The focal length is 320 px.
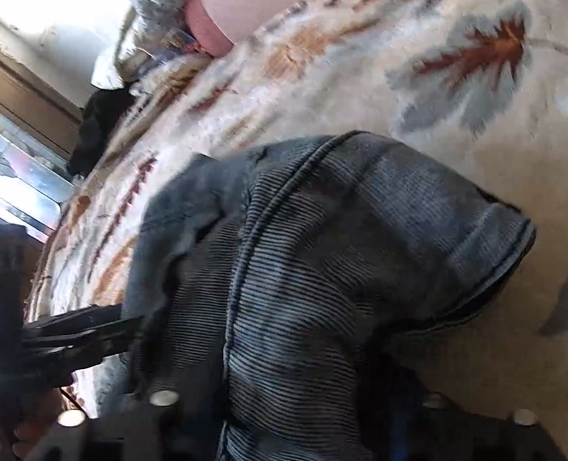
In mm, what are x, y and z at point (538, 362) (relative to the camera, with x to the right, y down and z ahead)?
(91, 46, 80)

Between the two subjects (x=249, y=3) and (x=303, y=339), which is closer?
(x=303, y=339)

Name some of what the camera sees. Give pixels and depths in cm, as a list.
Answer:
- blanket [549,117]: 11.9 cm
- pants [340,249]: 9.5 cm

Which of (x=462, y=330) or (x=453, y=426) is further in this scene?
(x=462, y=330)

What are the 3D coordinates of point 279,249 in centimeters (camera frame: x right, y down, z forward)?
(-0.1, 0.6, 9.5)

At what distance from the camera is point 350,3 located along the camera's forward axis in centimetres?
35.6

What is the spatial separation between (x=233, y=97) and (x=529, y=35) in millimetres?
337

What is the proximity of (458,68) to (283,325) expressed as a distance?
0.206 metres

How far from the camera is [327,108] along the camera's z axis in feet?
0.800

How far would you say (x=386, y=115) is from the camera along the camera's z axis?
0.199m

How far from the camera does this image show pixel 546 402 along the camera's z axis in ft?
0.232

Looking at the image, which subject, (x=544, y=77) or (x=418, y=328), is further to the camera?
(x=544, y=77)

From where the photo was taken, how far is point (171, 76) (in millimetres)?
646

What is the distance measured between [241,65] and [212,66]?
0.581 ft

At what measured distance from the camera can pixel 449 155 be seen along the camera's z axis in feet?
0.500

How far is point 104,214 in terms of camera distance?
18.48 inches

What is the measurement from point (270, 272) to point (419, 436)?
62 mm

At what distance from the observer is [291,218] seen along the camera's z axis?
0.320 ft
